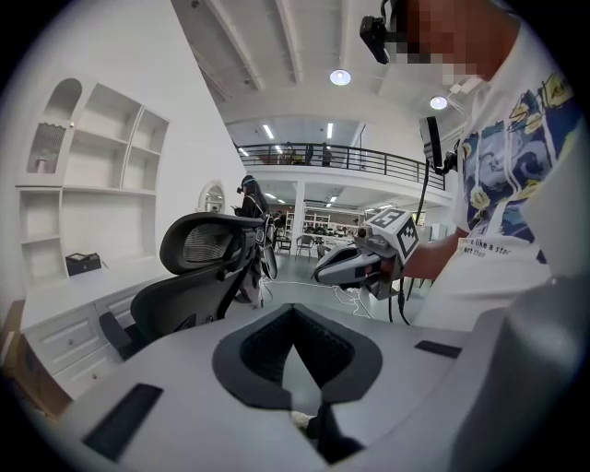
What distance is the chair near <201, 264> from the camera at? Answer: 12.2 in.
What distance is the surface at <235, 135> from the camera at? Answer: 182.1 in.
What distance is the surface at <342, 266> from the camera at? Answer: 7.8 in.
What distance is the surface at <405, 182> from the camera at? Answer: 140.9 in.
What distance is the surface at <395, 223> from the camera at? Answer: 7.6 in.
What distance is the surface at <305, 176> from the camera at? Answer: 161.4 in.
